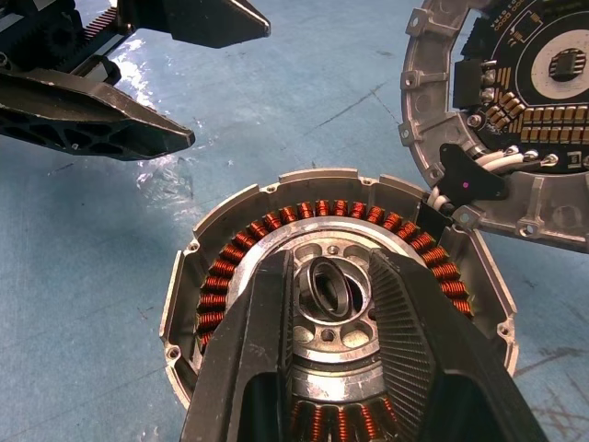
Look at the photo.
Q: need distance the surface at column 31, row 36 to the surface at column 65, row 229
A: 8.5 centimetres
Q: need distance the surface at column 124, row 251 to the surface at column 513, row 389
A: 15.3 centimetres
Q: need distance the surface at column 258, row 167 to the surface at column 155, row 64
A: 15.8 centimetres
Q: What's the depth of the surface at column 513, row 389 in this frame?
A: 5.7 centimetres
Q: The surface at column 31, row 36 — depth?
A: 13.0 centimetres
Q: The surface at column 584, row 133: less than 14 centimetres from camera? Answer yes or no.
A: yes
